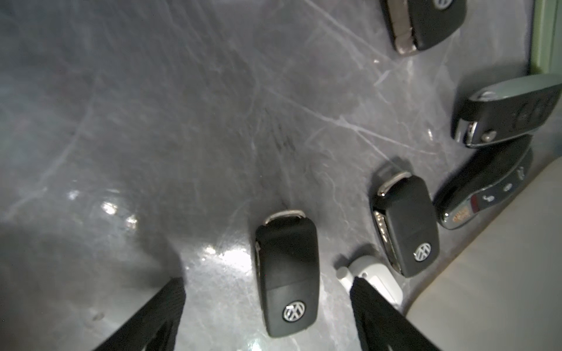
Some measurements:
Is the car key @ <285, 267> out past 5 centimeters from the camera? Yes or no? Yes.
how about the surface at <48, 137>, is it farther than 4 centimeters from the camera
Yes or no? Yes.
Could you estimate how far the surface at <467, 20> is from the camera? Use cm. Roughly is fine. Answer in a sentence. The photo places the surface at <467, 20> at a depth of 11 centimeters.
